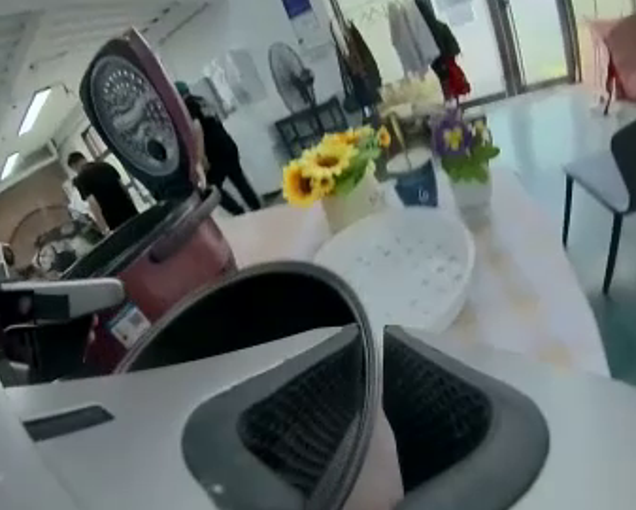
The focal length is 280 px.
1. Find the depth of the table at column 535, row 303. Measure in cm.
It's about 25.0 cm away.
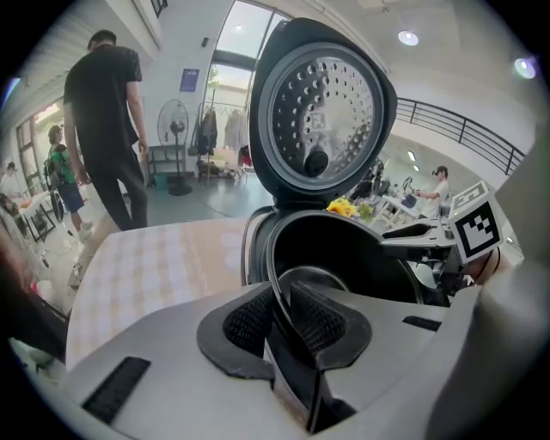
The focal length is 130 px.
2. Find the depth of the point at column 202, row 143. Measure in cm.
It's about 200.7 cm away.
